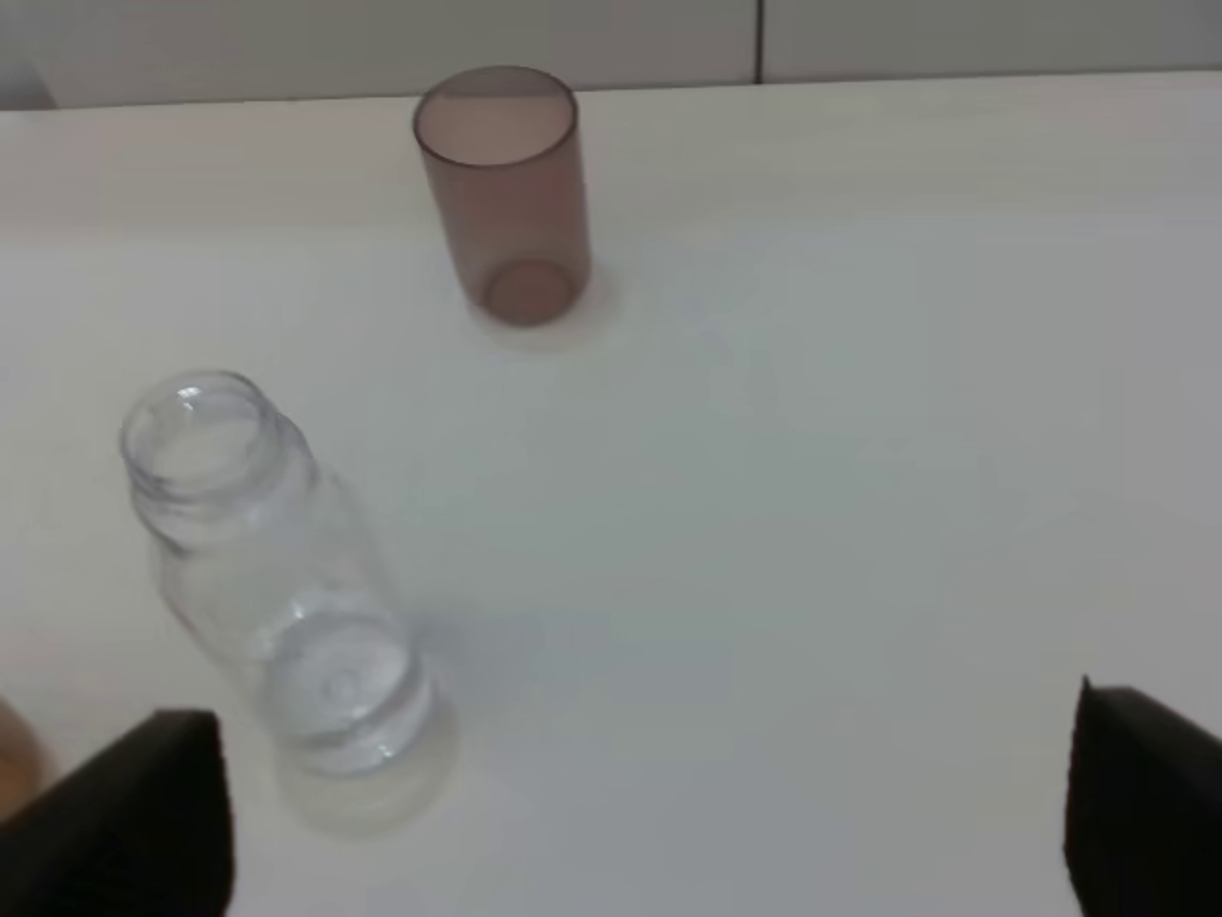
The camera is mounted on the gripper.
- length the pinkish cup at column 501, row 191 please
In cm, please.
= 11.8
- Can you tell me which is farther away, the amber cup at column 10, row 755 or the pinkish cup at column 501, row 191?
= pinkish cup
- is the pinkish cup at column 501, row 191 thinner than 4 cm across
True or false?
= false
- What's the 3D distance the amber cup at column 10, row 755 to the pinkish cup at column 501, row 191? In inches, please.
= 11.2
